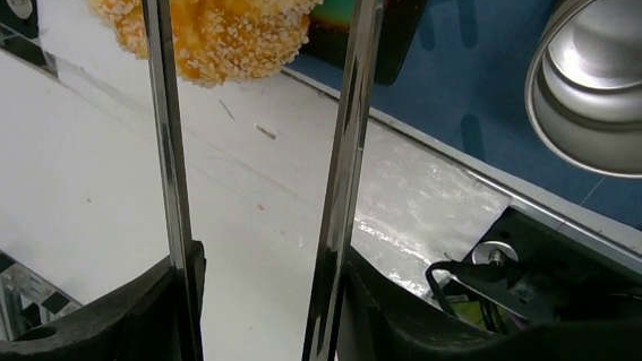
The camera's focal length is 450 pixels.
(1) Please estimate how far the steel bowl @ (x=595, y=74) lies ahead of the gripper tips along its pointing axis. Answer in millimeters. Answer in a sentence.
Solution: Along the gripper's pointing direction, the steel bowl @ (x=595, y=74) lies ahead of the fingertips by 111 mm.
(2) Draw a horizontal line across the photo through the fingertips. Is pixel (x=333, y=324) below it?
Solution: Yes.
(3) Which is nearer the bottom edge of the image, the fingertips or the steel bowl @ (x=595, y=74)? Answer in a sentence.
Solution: The fingertips are nearer the bottom of the image than the steel bowl @ (x=595, y=74).
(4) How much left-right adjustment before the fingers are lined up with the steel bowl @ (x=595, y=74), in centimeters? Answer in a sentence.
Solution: Seen from the wrist camera, the steel bowl @ (x=595, y=74) is offset from the fingertips by 16.8 cm to the right.
